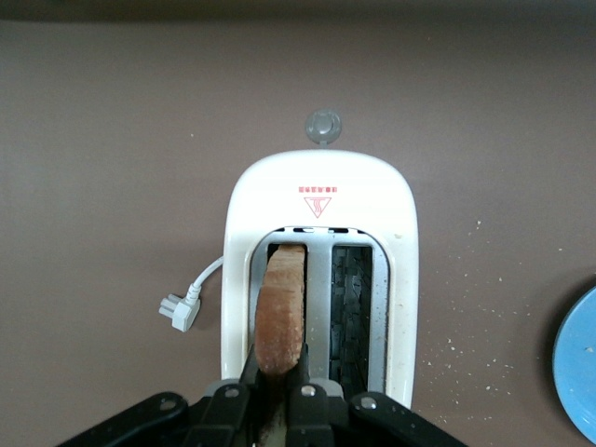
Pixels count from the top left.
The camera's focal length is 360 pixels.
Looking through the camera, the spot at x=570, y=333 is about 36 centimetres away.
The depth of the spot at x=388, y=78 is 38 centimetres.
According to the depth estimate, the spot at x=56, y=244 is 40 centimetres from the camera.
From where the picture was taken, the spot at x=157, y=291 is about 40 centimetres away.
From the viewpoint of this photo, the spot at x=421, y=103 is 38 centimetres away.
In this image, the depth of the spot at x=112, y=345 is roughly 41 centimetres.
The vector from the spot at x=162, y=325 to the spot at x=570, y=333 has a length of 43 centimetres.
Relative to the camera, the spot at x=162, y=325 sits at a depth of 40 centimetres.
